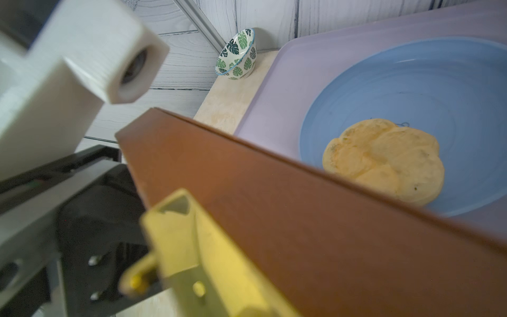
to get centred horizontally in the frame, the blue plate near (432, 85) needs to go left.
the depth move for the blue plate near (432, 85) to reach the lilac tray near (315, 57), relative to the camera, is farther
From the camera's view, relative to the lilac tray near (315, 57), the blue plate near (432, 85) is on the right.
